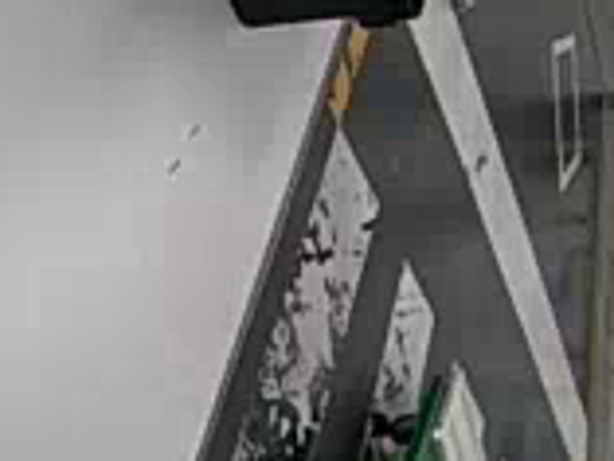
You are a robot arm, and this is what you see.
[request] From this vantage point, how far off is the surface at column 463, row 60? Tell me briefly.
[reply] Somewhere near 406 cm.
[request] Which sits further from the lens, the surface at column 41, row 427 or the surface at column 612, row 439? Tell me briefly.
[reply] The surface at column 612, row 439.
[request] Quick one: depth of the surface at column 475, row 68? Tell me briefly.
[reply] Roughly 425 cm.
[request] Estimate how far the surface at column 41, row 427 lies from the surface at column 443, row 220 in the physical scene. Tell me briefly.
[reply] Estimated: 333 cm.
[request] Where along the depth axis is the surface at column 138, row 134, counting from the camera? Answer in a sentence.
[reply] It's 56 cm away.
